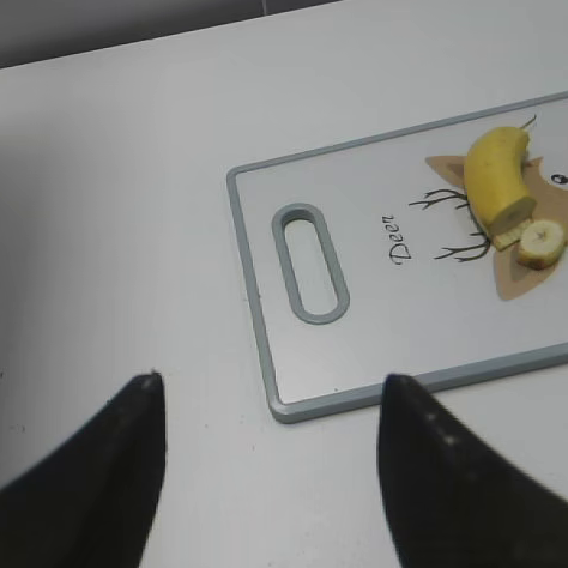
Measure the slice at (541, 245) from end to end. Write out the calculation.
Actual size ≈ 3.3 cm
Edges: (539, 268), (545, 219)
Size in the image = √((545 − 539)² + (268 − 219)²) = 49 px
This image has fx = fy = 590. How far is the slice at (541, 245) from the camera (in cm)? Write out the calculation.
Depth = focal length × actual size ÷ size in the image = 590 × 3.3 ÷ 49 = 39.7 cm
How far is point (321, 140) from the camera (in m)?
0.490
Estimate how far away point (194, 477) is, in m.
0.329
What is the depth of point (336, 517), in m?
0.306
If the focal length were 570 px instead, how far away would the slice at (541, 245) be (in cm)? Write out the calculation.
Depth = focal length × actual size ÷ size in the image = 570 × 3.3 ÷ 49 = 38.4 cm
